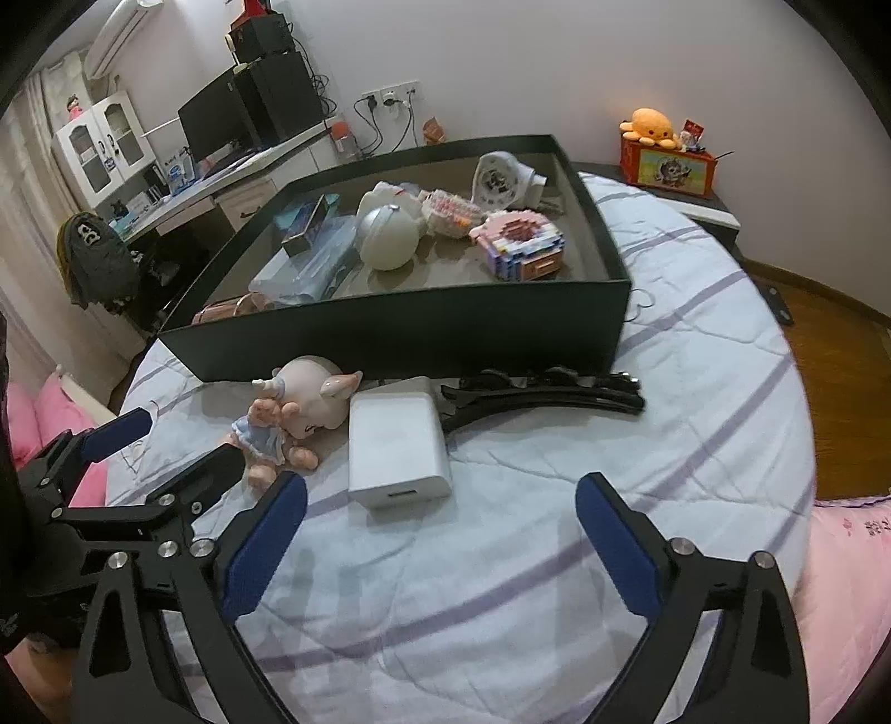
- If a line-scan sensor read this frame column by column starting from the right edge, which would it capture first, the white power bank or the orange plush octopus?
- the orange plush octopus
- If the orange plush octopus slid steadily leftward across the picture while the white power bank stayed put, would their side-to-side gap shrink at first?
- yes
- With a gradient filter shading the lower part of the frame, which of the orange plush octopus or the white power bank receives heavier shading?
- the white power bank
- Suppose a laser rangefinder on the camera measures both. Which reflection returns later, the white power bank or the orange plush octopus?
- the orange plush octopus
